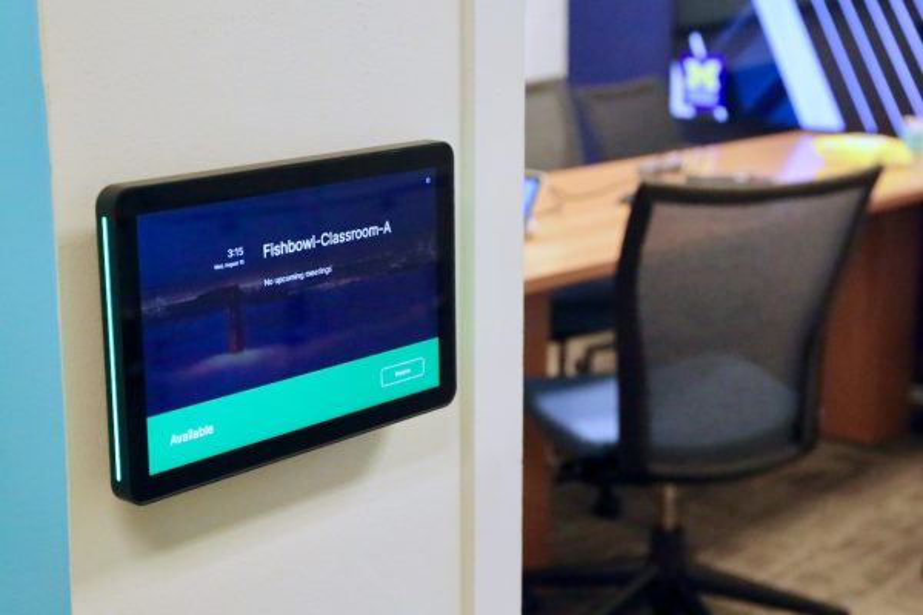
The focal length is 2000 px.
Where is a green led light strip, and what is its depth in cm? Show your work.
Location: (111, 349)
Edge pixels: (105, 220), (120, 482)
Span in pixels = √((120 − 105)² + (482 − 220)²) = 262 px
Physical span ≈ 13.9 cm
Depth = focal length × physical span / span in pixels = 2000 × 13.9 / 262 = 106.1 cm
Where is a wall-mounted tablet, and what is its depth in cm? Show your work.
Location: (273, 311)
Edge pixels: (109, 403), (451, 209)
Span in pixels = √((451 − 109)² + (403 − 209)²) = 393 px
Physical span ≈ 21.7 cm
Depth = focal length × physical span / span in pixels = 2000 × 21.7 / 393 = 110.4 cm
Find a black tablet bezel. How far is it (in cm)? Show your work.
Location: (131, 323)
Edge pixels: (109, 406), (451, 160)
Span in pixels = √((451 − 109)² + (406 − 160)²) = 421 px
Physical span ≈ 22.7 cm
Depth = focal length × physical span / span in pixels = 2000 × 22.7 / 421 = 107.8 cm
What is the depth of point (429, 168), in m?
1.160
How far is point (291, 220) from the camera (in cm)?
110.5
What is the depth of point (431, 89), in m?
1.188
